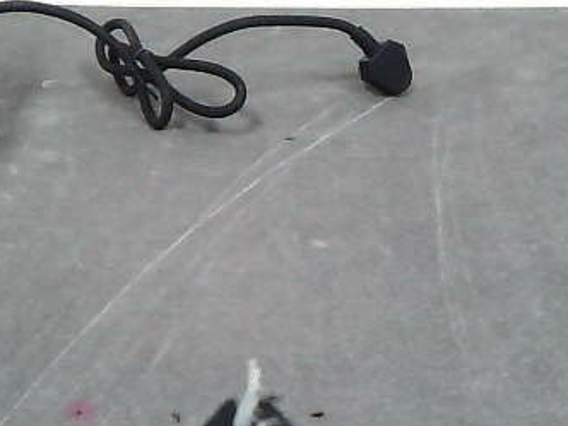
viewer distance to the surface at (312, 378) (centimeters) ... 29.9
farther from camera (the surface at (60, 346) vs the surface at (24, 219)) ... surface at (24, 219)
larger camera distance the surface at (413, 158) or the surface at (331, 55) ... surface at (331, 55)
